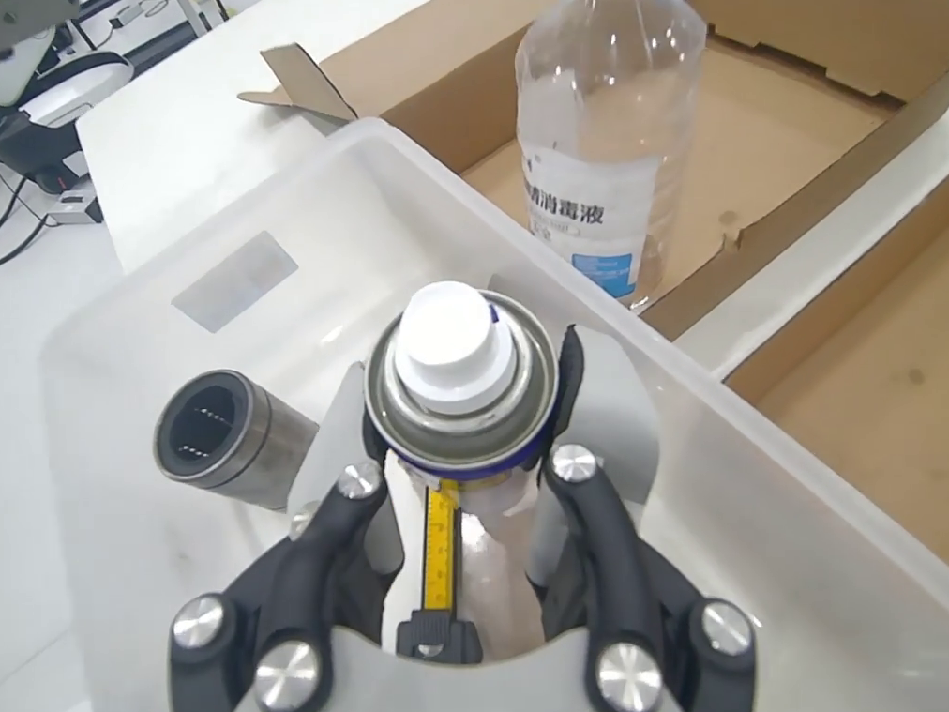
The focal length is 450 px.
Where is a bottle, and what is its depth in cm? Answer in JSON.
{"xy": [608, 65], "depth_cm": 13.2}
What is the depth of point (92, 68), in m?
1.910
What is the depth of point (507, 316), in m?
0.102
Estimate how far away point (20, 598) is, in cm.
103.4
